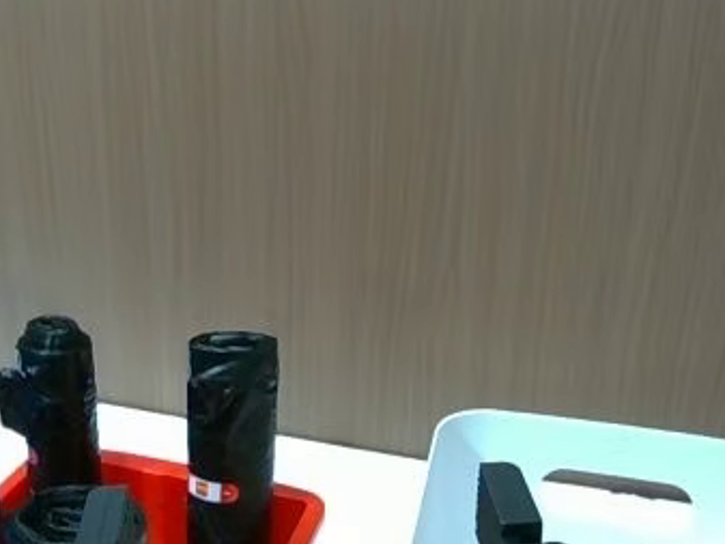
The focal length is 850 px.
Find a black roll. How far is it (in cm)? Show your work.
Pixel: (235, 373)
Edges: (190, 488), (269, 488)
Size in pixels = 269 - 190 = 79 px
Physical size ≈ 4.1 cm
Depth = focal length · physical size / size in pixels = 850 · 4.1 / 79 = 44.1 cm
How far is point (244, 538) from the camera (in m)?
0.430
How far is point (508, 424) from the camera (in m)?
0.453
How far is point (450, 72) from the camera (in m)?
0.538
